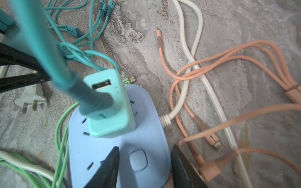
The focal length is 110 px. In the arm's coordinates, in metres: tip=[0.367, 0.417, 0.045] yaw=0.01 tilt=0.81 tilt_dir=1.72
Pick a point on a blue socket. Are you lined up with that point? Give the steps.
Blue socket: pixel (103, 147)
Going straight down, the gripper lands at: (142, 151)
Error right in the picture ≈ -0.038 m
Error up in the picture ≈ 0.003 m
Picture right, in the arm's axes = (cos(yaw), sin(yaw)) = (cos(0.01), sin(0.01)) = (1.000, 0.010)
Picture up, in the arm's axes = (-sin(yaw), cos(yaw)) = (-0.010, 1.000)
Move = error right · picture right + error up · picture up = -0.038 · (1.000, 0.010) + 0.003 · (-0.010, 1.000) = (-0.038, 0.003) m
Target = tip + move = (0.367, 0.417) + (-0.038, 0.003) = (0.329, 0.420) m
Distance to move = √((-0.038)² + 0.003²) = 0.038 m
Lined up (within 0.02 m)? 0.038 ≥ 0.02, so no
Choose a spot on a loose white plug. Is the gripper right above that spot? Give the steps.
Loose white plug: pixel (31, 97)
Going straight down, the gripper lands at: (142, 151)
Error right in the picture ≈ -0.163 m
Error up in the picture ≈ 0.061 m
Picture right, in the arm's axes = (cos(yaw), sin(yaw)) = (cos(0.01), sin(0.01)) = (1.000, 0.010)
Picture up, in the arm's axes = (-sin(yaw), cos(yaw)) = (-0.010, 1.000)
Move = error right · picture right + error up · picture up = -0.163 · (1.000, 0.010) + 0.061 · (-0.010, 1.000) = (-0.164, 0.059) m
Target = tip + move = (0.367, 0.417) + (-0.164, 0.059) = (0.203, 0.476) m
Distance to move = √((-0.164)² + 0.059²) = 0.174 m
Lined up (within 0.02 m)? 0.174 ≥ 0.02, so no
